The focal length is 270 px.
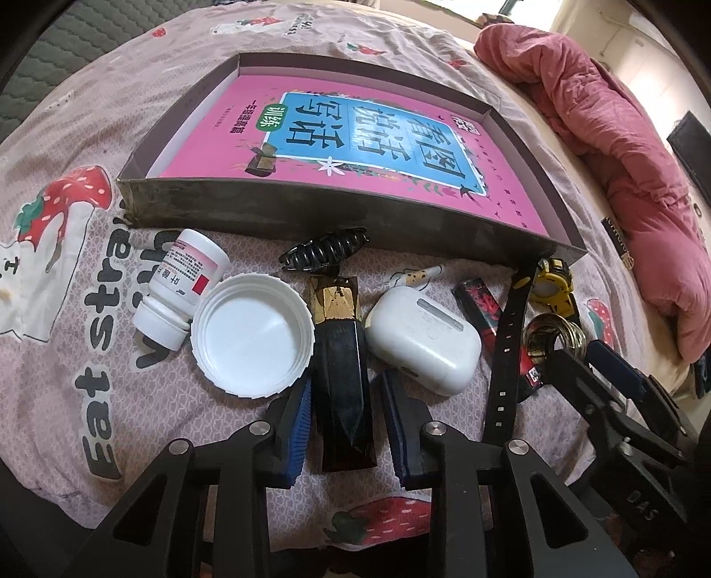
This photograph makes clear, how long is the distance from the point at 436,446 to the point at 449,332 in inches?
2.49

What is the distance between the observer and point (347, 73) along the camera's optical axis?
21.4 cm

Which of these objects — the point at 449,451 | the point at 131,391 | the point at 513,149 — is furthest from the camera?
the point at 513,149

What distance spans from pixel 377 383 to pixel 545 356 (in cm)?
11.6

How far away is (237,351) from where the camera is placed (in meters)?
0.103

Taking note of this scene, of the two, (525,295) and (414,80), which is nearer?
(525,295)

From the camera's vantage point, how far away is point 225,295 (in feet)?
0.348

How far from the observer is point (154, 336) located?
0.279ft

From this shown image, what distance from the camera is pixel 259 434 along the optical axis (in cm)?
7.3

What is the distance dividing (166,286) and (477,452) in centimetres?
12.1

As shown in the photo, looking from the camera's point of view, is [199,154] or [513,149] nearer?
[199,154]

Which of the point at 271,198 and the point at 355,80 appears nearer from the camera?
the point at 271,198

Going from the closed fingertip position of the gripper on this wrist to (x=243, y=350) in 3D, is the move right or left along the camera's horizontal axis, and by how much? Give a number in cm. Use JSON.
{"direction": "left", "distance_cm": 4.3}

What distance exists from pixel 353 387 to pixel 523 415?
4.13 inches

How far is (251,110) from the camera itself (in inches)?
6.70

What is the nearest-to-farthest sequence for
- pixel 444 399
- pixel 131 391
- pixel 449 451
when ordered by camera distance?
pixel 449 451 < pixel 131 391 < pixel 444 399

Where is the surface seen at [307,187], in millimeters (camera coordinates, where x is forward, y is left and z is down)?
(105, 18, -48)

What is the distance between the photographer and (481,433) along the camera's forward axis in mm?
118

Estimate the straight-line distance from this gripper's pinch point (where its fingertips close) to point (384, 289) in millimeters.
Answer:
46

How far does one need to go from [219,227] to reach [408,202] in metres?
0.092

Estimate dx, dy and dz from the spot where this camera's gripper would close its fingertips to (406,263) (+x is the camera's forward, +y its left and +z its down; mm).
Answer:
(17, -31, -57)

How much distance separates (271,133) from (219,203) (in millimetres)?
91

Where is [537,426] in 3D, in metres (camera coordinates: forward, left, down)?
(0.125, -0.112, 0.073)

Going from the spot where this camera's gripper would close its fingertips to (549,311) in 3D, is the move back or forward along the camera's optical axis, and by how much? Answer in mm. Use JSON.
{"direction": "forward", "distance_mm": 32}

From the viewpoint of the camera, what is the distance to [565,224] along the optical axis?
0.169 m

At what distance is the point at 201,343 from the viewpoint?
96mm

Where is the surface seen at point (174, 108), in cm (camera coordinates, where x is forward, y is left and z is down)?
(11.9, 11.8, -13.1)
